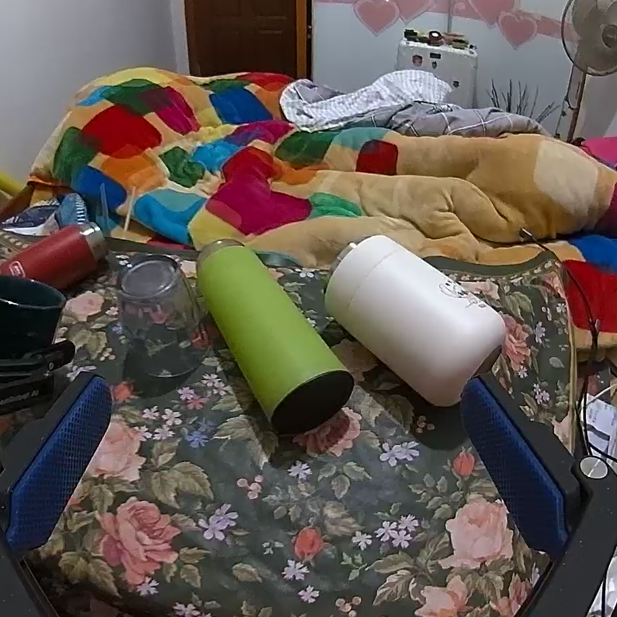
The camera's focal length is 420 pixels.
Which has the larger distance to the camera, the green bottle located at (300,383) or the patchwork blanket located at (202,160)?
The patchwork blanket.
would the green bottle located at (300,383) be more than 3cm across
Yes.
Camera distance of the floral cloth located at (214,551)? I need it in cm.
22.0cm.
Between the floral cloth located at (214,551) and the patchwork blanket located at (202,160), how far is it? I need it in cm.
76.9cm.
